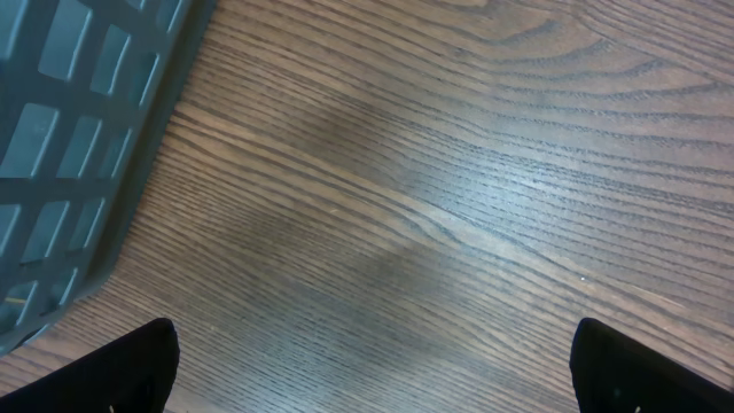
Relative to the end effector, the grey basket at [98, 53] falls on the left.
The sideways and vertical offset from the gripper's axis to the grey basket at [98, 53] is 10.0 centimetres left and 6.3 centimetres up.
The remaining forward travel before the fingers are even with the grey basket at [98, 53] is 7.7 centimetres.
